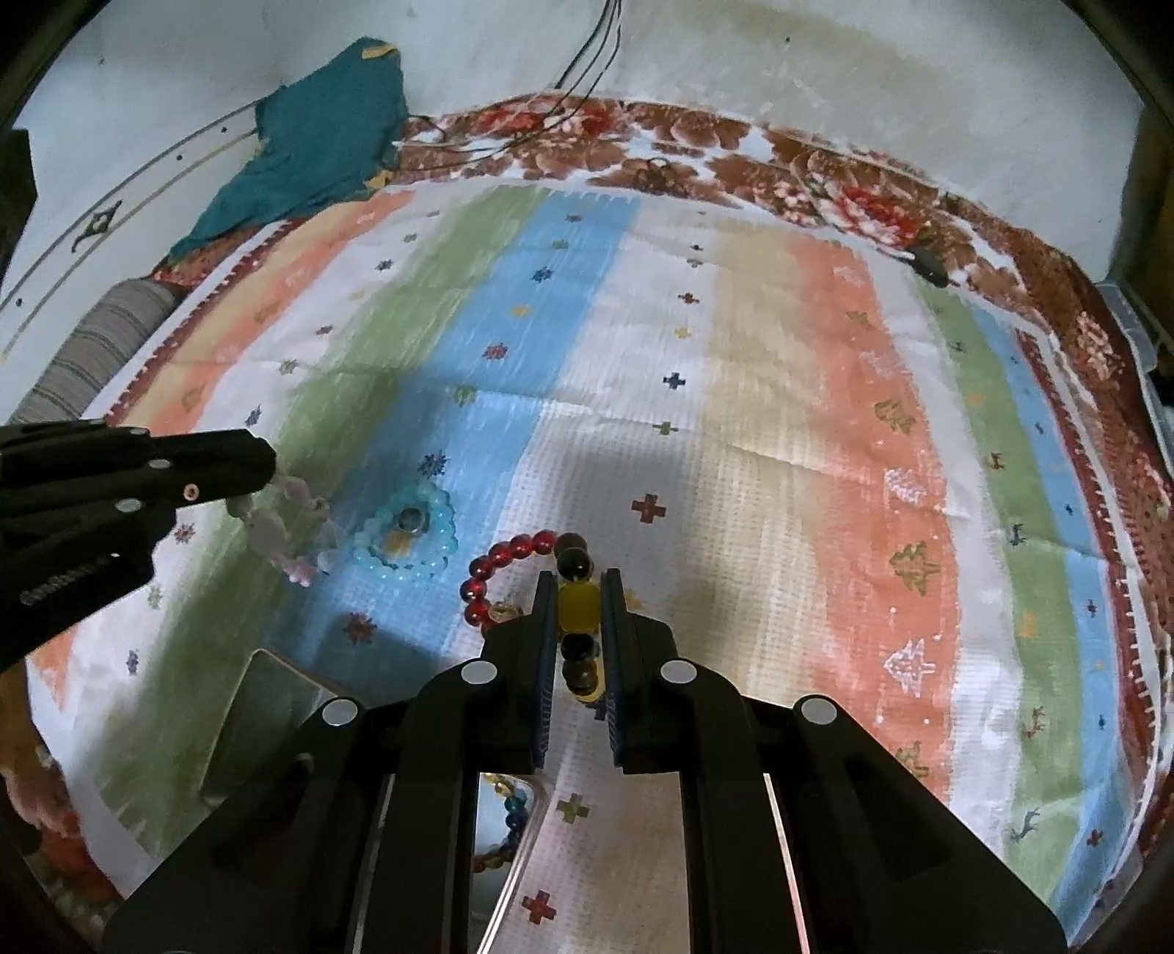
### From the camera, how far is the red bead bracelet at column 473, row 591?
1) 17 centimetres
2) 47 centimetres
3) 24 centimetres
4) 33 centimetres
3)

